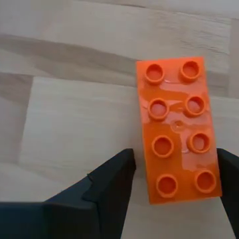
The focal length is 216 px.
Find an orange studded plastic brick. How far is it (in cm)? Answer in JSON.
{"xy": [179, 129], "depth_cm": 9.4}
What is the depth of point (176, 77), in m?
0.097
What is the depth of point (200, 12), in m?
0.124
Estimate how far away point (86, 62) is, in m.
0.111
